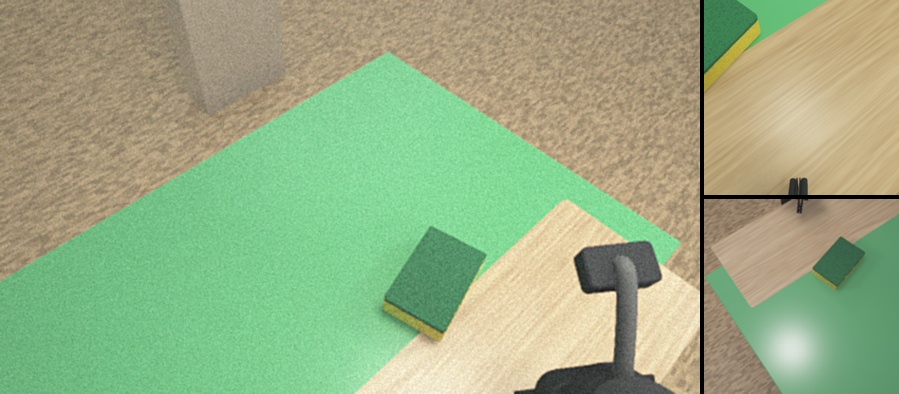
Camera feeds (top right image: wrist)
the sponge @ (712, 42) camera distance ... 17.7 centimeters
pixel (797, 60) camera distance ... 21.1 centimeters
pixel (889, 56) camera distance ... 22.2 centimeters
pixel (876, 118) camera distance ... 20.3 centimeters
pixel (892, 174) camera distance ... 19.0 centimeters
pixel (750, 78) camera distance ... 20.2 centimeters
